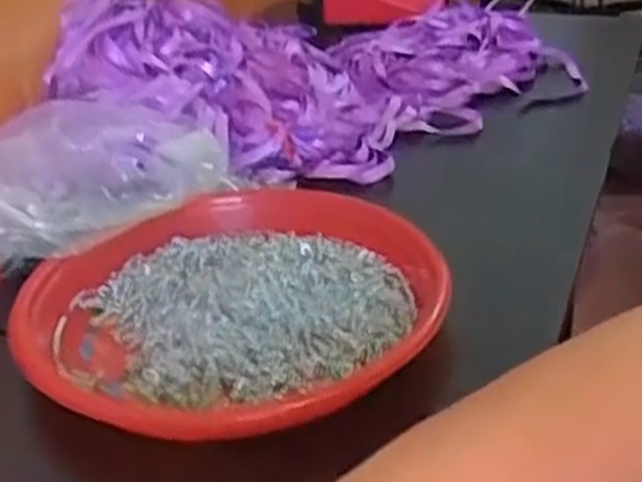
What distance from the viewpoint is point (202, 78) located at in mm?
732

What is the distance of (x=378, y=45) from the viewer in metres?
0.89

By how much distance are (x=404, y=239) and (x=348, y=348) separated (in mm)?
94

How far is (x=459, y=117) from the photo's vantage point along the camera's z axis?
0.77 meters

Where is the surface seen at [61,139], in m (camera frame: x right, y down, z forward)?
(-0.173, -0.068, 0.602)

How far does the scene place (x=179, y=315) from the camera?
502 millimetres

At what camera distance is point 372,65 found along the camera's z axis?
850 millimetres

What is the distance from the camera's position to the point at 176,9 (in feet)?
2.78

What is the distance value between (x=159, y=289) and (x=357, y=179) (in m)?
0.21

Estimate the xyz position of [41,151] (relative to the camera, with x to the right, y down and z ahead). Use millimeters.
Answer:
(-181, -58, 585)

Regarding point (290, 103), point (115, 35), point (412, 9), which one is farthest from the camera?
point (412, 9)

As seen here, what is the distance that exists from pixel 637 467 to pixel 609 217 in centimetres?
159.3

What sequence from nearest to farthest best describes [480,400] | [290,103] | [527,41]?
[480,400] → [290,103] → [527,41]

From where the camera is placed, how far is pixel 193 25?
83.8 cm

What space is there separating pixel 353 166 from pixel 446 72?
197 mm

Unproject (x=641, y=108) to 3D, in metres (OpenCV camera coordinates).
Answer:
(0.752, -0.311, 2.030)

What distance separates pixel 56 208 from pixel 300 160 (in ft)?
0.64

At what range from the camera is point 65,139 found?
0.60 m

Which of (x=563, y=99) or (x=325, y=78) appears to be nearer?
(x=325, y=78)

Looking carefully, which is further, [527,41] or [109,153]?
[527,41]

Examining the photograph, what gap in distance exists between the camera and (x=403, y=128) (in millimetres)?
747

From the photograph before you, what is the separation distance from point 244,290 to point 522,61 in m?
0.49
